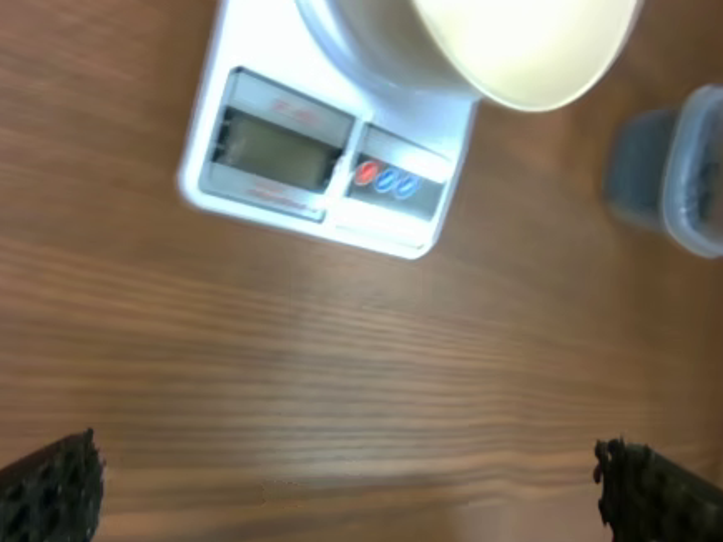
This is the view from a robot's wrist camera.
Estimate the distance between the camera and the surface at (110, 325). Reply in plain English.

Its depth is about 0.24 m.

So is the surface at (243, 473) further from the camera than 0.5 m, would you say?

No

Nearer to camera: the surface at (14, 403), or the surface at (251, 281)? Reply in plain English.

The surface at (14, 403) is closer to the camera.

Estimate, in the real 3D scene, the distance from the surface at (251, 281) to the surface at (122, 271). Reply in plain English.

I get 0.06 m.

